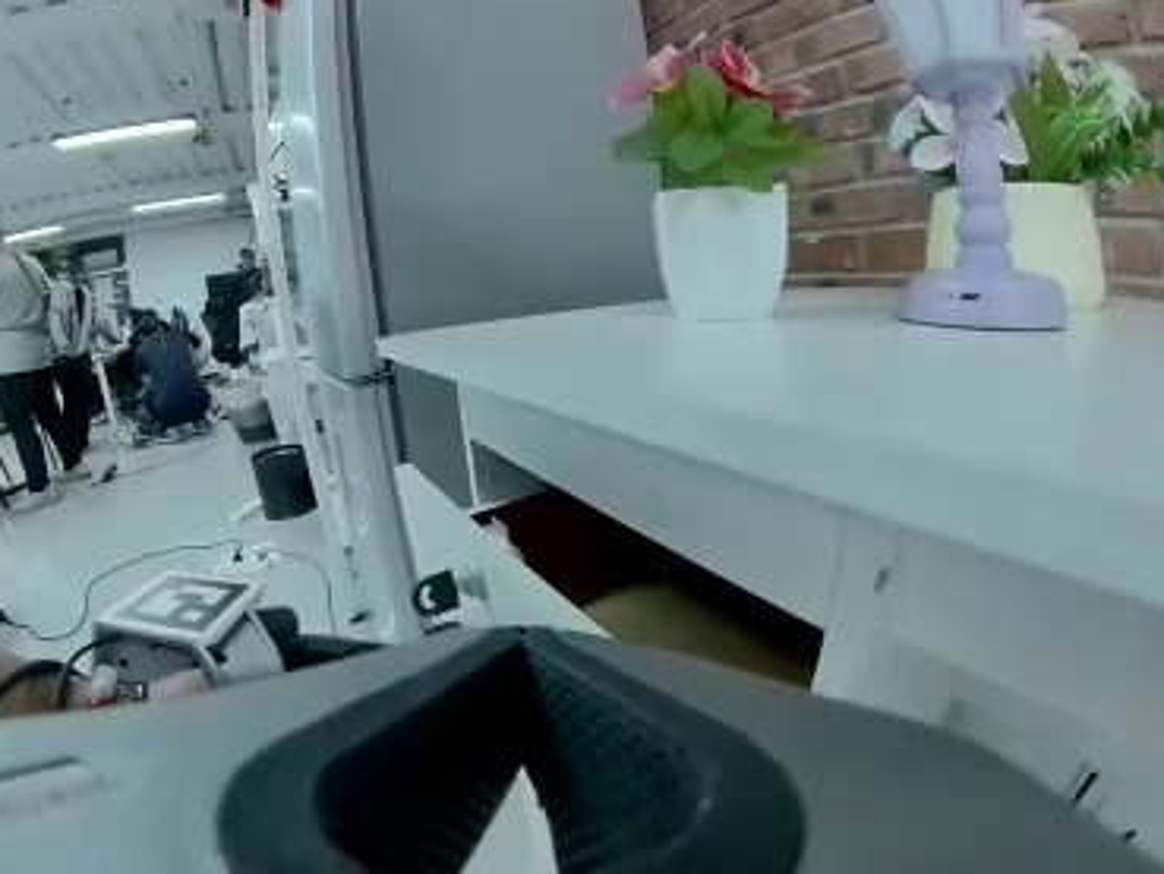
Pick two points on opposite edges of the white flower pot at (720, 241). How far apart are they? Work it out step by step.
Real span: about 6.5 cm
Opposite edges: (660, 253), (787, 253)
Span in pixels = 787 - 660 = 127 px
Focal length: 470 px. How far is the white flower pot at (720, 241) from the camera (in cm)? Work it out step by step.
Distance from the camera = focal length * real span / span in pixels = 470 * 6.5 / 127 = 24.1 cm
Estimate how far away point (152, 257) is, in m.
3.850
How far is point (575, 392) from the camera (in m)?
0.137
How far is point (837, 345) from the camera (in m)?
0.151
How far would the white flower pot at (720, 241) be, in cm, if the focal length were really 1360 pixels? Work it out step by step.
Distance from the camera = focal length * real span / span in pixels = 1360 * 6.5 / 127 = 69.6 cm
